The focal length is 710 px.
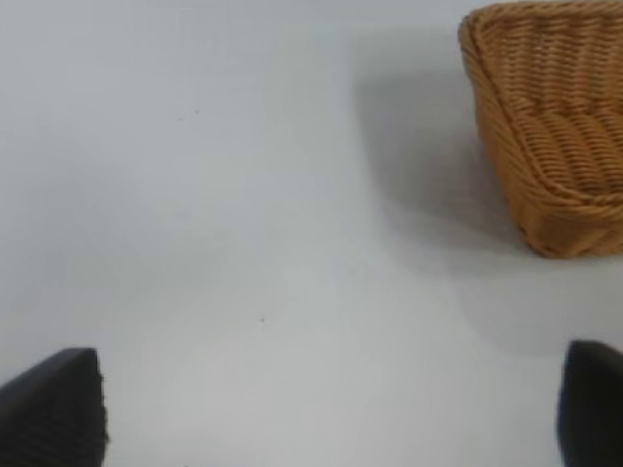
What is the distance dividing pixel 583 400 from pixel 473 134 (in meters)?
0.44

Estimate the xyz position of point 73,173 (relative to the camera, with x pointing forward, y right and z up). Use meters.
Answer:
(0.498, -0.164, 0.041)

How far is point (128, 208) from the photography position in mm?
479

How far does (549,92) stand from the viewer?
0.53 meters

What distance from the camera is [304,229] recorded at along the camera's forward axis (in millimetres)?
472

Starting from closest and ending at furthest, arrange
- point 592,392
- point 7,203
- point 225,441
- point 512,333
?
point 592,392
point 225,441
point 512,333
point 7,203

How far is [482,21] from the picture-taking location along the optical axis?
0.48 meters

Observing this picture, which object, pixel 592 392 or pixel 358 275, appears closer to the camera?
pixel 592 392

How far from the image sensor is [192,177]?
0.50 meters

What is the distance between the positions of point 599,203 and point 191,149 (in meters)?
0.28

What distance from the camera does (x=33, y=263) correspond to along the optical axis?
448 millimetres

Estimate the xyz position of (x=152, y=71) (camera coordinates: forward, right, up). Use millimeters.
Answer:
(569, -125, 128)

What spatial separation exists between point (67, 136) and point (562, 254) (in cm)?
35.2

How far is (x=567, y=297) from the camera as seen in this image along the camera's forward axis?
441 millimetres

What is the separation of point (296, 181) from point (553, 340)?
20.2 cm

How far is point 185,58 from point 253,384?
0.30 m

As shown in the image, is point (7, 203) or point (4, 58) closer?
point (7, 203)

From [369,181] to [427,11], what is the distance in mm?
219

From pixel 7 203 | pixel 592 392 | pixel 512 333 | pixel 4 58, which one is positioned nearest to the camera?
pixel 592 392

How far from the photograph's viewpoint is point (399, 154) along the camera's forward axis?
0.52m

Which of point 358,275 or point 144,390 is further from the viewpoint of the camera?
point 358,275

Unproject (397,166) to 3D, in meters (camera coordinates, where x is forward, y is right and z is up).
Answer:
(0.512, 0.063, 0.049)

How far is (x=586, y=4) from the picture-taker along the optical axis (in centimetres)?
48.8
